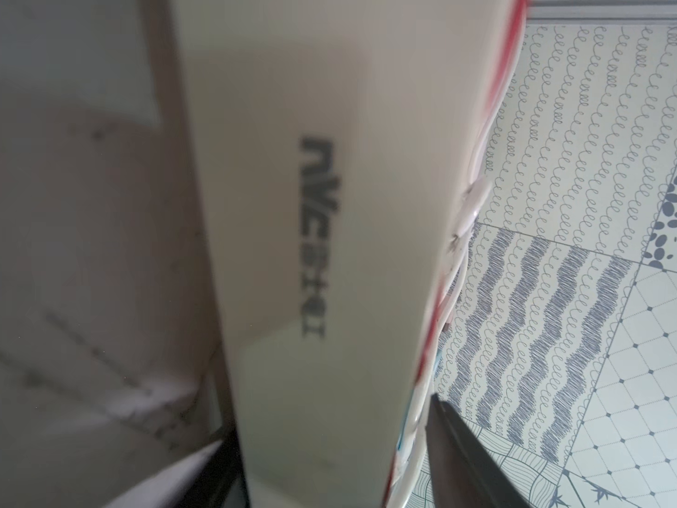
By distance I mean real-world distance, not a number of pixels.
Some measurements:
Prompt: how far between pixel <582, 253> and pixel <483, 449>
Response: Approx. 57.1 cm

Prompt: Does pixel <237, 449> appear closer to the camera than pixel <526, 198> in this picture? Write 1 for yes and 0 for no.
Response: 1

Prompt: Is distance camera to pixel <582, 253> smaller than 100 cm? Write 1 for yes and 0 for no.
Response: 1

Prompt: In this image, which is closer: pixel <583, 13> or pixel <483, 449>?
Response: Pixel <483, 449>

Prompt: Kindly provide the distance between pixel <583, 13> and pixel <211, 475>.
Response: Approx. 69.5 cm

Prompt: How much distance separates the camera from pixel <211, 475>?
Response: Approx. 6.9 cm

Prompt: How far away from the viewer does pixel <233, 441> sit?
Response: Approx. 7.9 cm

